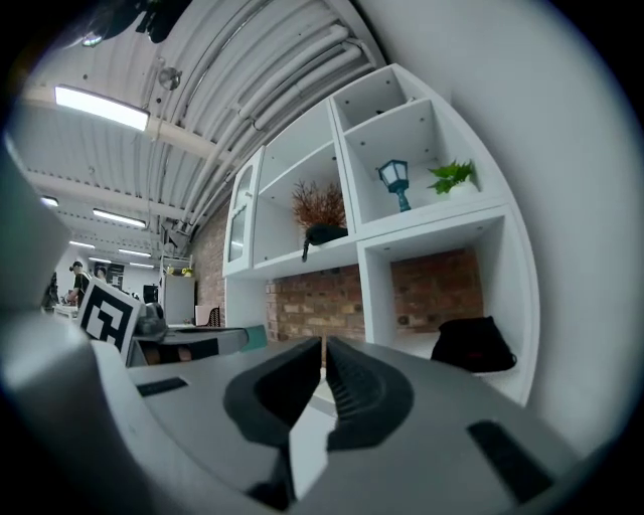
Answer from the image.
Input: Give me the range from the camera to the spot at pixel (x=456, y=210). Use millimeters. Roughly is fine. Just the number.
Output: 194
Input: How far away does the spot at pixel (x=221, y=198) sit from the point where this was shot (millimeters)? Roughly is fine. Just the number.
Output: 1962
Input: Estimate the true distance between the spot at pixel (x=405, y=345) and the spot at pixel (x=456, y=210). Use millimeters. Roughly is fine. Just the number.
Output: 321
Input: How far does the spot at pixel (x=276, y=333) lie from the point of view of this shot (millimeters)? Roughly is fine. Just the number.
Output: 857
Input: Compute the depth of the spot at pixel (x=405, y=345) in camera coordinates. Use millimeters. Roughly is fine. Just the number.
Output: 322
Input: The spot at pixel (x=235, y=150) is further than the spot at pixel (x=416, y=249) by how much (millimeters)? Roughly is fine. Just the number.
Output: 853
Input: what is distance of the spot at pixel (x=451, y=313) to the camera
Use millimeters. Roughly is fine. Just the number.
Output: 395
